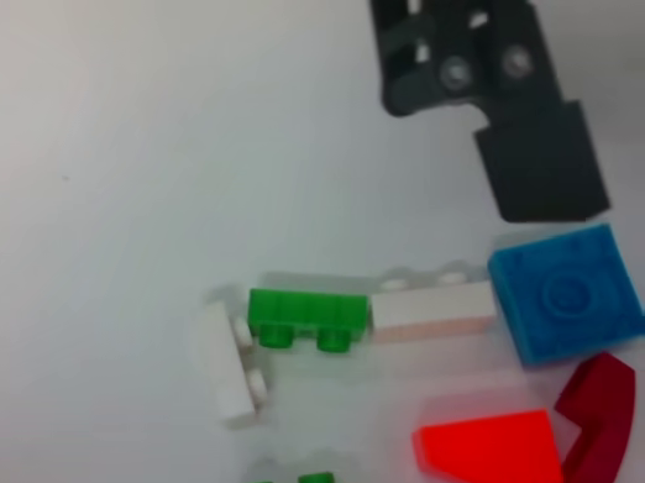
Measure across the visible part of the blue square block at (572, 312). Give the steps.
Actual size ~ 3.2 cm
Edges: (548, 239), (586, 353)
Size in pixels = sqrt((586 - 548)**2 + (353 - 239)**2) = 120 px
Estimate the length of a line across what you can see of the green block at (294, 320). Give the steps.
Actual size ~ 3.1 cm
Edges: (249, 317), (366, 325)
Size in pixels = sqrt((366 - 249)**2 + (325 - 317)**2) = 117 px
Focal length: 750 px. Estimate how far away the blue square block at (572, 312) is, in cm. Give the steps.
Depth = focal length * actual size / size in pixels = 750 * 3.2 / 120 = 20.0 cm
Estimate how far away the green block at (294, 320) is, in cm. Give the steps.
Depth = focal length * actual size / size in pixels = 750 * 3.1 / 117 = 19.9 cm
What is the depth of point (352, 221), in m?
0.220
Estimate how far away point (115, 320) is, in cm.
21.6
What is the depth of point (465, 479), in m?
0.186
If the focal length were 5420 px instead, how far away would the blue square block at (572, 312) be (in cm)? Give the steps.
Depth = focal length * actual size / size in pixels = 5420 * 3.2 / 120 = 144.5 cm
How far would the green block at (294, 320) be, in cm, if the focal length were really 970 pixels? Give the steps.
Depth = focal length * actual size / size in pixels = 970 * 3.1 / 117 = 25.7 cm
